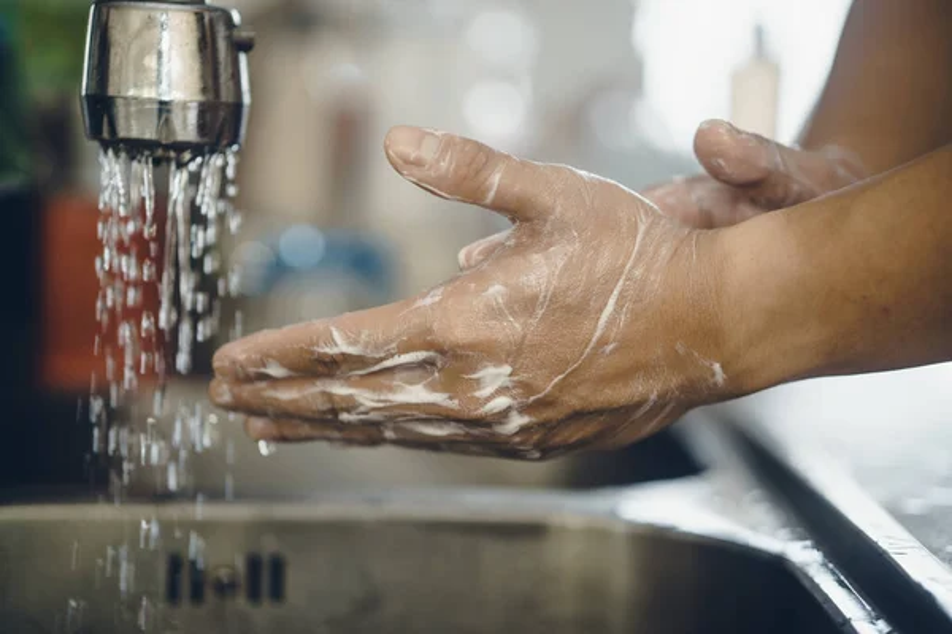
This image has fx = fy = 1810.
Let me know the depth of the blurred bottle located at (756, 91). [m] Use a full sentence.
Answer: Along the camera's viewing axis, the blurred bottle located at (756, 91) is 2.372 meters out.
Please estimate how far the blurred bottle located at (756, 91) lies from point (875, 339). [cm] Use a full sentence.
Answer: The direct distance between the blurred bottle located at (756, 91) and point (875, 339) works out to 146.0 centimeters.
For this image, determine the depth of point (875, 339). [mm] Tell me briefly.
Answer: The range from the camera to point (875, 339) is 953 millimeters.
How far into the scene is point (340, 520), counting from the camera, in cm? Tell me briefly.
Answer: The camera is separated from point (340, 520) by 125.3 centimeters.
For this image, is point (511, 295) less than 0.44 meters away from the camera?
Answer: No.
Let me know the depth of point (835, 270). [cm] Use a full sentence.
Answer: Relative to the camera, point (835, 270) sits at a depth of 94.6 centimeters.
